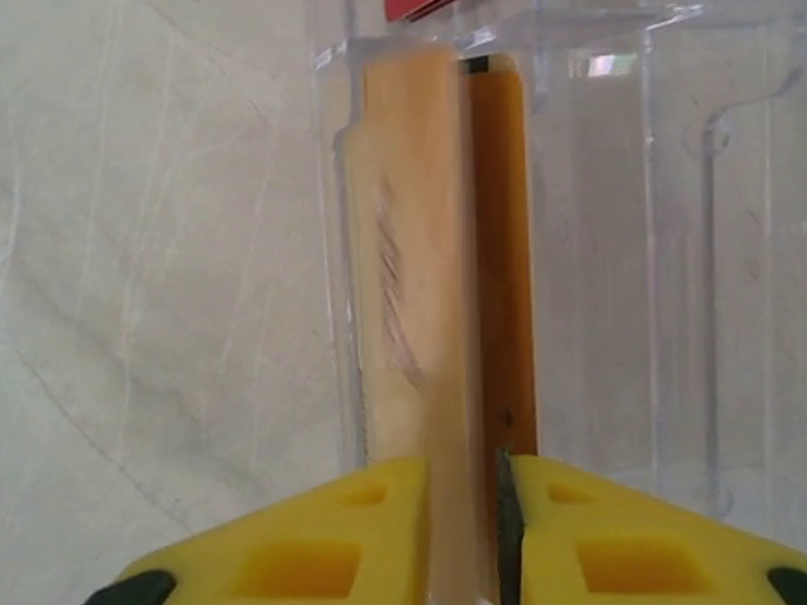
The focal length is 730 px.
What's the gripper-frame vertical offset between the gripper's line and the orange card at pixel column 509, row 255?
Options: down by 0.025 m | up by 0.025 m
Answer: up by 0.025 m
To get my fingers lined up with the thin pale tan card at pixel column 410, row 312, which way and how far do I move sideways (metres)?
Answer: left by 0.008 m
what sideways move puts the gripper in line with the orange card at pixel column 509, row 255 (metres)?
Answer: right by 0.005 m
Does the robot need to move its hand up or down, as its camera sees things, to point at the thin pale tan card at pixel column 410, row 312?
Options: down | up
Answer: up
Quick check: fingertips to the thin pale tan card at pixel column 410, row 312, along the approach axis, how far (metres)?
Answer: 0.023 m
